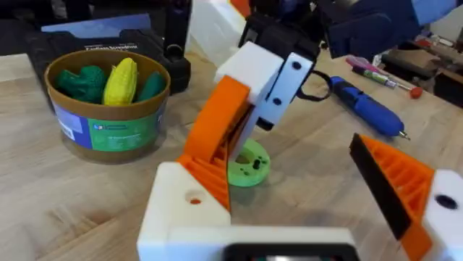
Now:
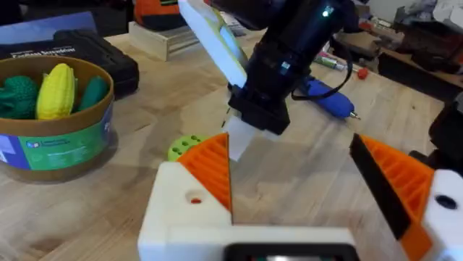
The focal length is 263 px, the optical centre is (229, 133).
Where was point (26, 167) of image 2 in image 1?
[88, 147]
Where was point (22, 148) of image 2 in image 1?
[89, 129]
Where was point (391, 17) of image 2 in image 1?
[454, 36]
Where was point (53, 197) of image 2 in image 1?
[107, 176]
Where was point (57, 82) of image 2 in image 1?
[122, 74]
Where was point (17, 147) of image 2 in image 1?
[84, 127]
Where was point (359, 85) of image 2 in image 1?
[412, 105]
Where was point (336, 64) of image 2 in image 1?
[387, 80]
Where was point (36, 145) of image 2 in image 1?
[100, 127]
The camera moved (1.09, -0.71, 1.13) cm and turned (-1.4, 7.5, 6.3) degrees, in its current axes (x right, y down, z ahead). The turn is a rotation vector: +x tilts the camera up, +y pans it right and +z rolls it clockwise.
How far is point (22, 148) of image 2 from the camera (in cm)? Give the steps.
Same point in image 1: (89, 129)
Lens distortion: small
Without the rotation = (89, 129) rotated by (1.4, -7.5, -6.3) degrees = (41, 141)
Shift in x = 41 - 22 = 19 px
Pixels from centre = 41 - 229 = -188 px
Depth = (focal length * move right - pixels from centre * move ahead) / shift = (263 * 1.09 - (-188) * 1.13) / 19 = (286.67 - (-212.44)) / 19 = 499.11 / 19 = 26.3 cm
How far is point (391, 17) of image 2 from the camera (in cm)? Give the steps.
Same point in image 1: (454, 36)
Lens distortion: small
Without the rotation = (454, 36) rotated by (1.4, -7.5, -6.3) degrees = (391, 18)
Shift in y = 18 - 17 = 1 px, too small to triangulate
Depth ~ 182.5 cm
